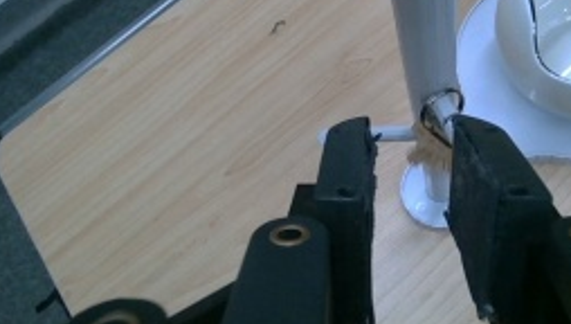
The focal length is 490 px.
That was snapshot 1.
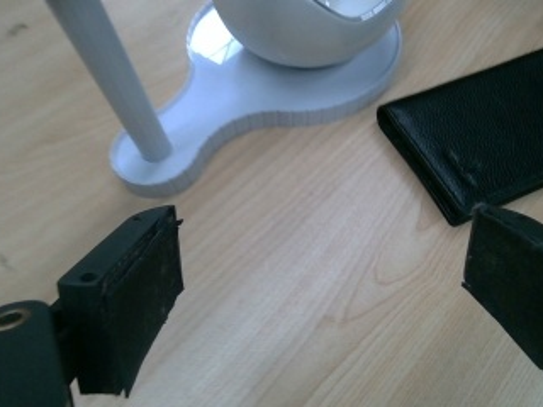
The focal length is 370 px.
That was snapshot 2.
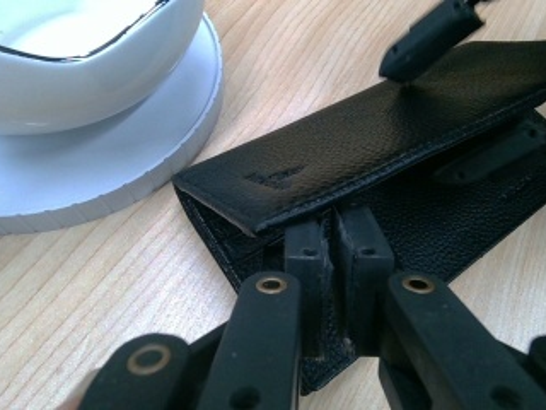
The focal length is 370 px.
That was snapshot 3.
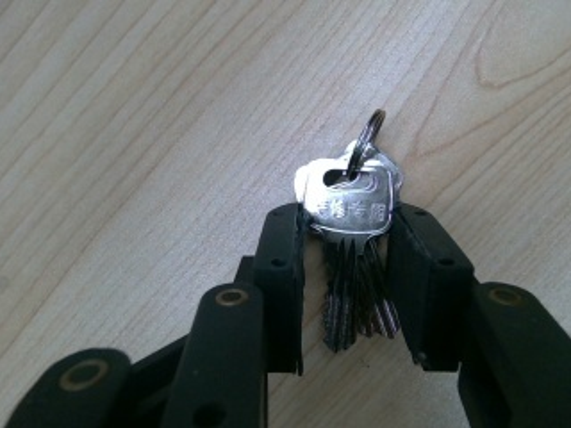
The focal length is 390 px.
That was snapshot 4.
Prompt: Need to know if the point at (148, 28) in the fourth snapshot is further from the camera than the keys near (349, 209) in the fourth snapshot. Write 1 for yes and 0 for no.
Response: 1

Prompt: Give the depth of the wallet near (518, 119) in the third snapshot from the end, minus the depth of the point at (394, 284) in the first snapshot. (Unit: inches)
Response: -4.5

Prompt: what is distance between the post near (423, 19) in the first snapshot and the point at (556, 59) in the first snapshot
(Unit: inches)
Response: 10.6

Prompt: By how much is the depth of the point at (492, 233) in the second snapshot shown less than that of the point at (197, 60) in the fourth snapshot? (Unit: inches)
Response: 1.3

